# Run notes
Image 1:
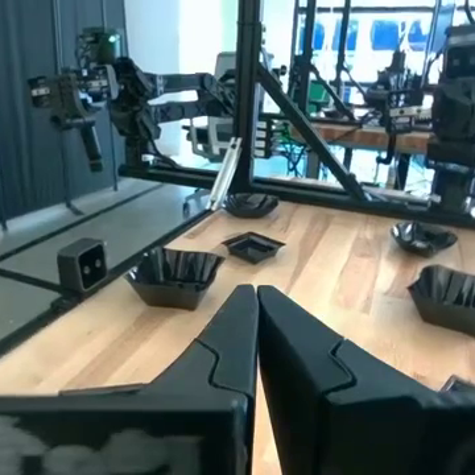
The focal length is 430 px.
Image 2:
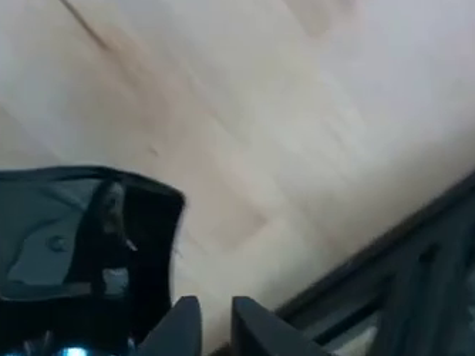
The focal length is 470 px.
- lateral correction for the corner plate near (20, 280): Left.
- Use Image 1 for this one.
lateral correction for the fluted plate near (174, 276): Left by 6.6cm.
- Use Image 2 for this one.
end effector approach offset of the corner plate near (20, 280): 7.3cm.
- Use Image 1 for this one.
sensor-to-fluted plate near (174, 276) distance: 47.4cm.
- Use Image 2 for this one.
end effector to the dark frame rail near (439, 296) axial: 4.9cm.
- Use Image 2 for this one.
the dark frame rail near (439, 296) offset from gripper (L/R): Right by 8.0cm.
